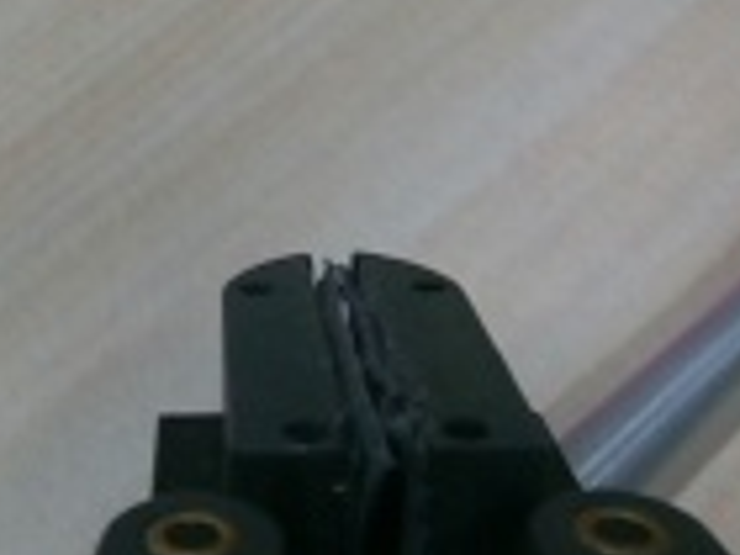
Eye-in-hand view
* **Distance (the point at (414, 71), the point at (436, 547)) (millimetres):** 75
* **Distance (the point at (298, 446), the point at (97, 161)) (millimetres):** 70
* **Distance (the point at (140, 203), the point at (658, 103)) (millimetres):** 61
* **depth to the point at (97, 161) (millimetres):** 135
